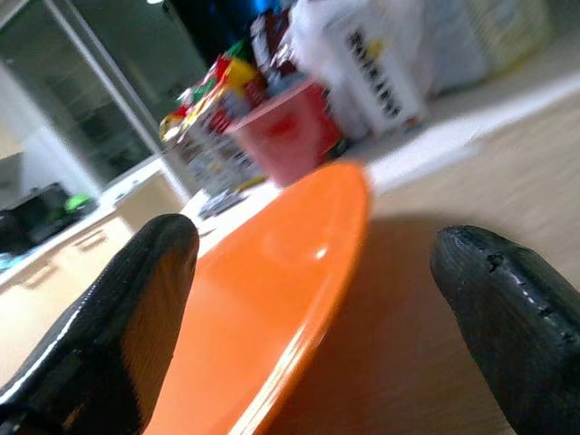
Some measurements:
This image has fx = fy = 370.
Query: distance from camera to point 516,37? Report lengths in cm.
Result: Roughly 32.1 centimeters.
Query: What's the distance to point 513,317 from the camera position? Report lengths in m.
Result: 0.066 meters.
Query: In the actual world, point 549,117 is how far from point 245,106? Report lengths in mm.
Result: Close to 331 millimeters.
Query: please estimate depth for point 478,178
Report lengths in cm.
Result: Roughly 20.1 centimeters.
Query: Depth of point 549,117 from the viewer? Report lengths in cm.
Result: Close to 21.3 centimeters.
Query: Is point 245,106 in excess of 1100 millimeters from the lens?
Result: No.
